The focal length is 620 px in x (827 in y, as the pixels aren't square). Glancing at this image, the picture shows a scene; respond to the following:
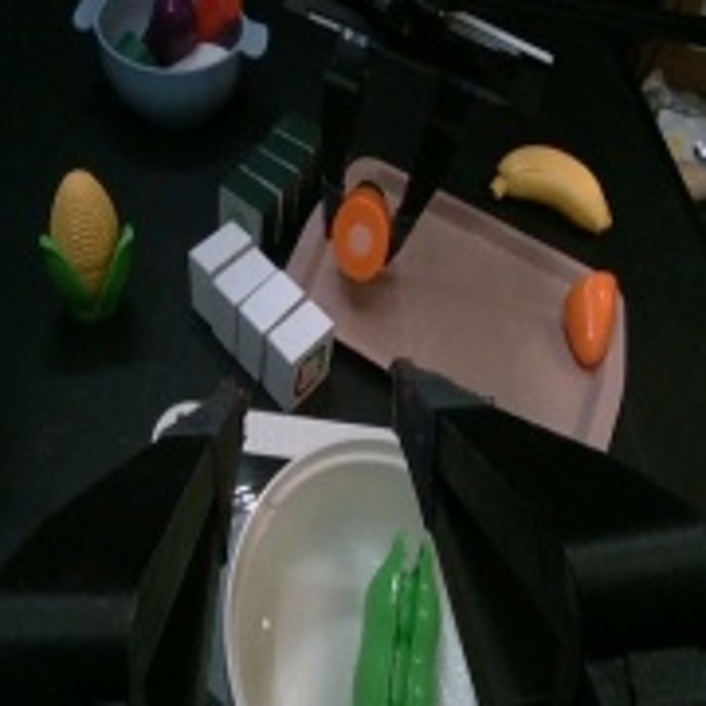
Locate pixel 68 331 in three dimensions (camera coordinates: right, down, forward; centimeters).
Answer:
(-19.1, -1.1, 39.9)

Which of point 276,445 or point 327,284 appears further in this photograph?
point 327,284

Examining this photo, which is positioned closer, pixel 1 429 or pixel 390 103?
pixel 1 429

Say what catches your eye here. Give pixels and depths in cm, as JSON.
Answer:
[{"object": "banana", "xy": [551, 182], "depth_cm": 53.1}, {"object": "white dish", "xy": [296, 602], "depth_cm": 27.7}, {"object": "green pea pod", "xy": [398, 668], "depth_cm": 23.9}, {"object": "corn cob", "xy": [80, 229], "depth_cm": 36.2}, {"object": "bowl", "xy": [166, 25], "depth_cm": 51.1}]

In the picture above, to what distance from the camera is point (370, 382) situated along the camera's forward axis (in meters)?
0.417

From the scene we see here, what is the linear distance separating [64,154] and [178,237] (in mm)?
125

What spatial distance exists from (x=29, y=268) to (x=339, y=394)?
0.763ft

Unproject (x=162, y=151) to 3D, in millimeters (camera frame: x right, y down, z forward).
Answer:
(-163, -130, 509)

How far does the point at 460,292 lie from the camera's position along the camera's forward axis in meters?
0.480

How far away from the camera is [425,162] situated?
324mm

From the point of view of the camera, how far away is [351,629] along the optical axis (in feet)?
0.898

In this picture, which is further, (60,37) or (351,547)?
(60,37)

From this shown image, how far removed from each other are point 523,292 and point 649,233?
0.155 m

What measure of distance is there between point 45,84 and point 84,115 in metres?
0.054

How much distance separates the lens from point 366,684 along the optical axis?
0.241 metres

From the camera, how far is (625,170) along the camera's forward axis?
0.608m

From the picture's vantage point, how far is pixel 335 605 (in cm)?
27.8

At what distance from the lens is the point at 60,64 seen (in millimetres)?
550
